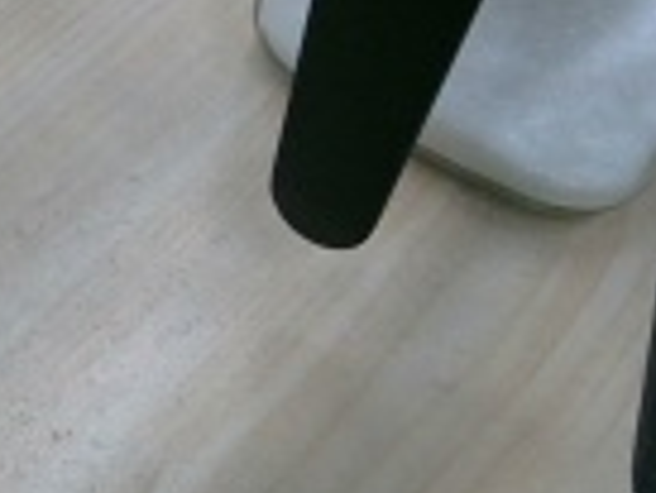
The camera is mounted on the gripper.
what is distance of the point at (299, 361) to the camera About 15.4 centimeters.
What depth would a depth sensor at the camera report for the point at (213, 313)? Approximately 15.6 centimeters.
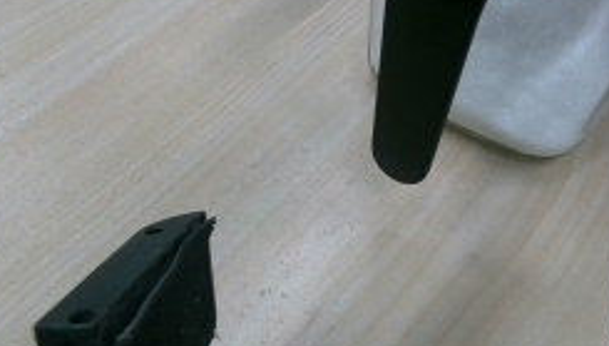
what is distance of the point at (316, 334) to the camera About 13.2 centimeters.
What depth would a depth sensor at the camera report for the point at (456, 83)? Approximately 10.8 centimeters.
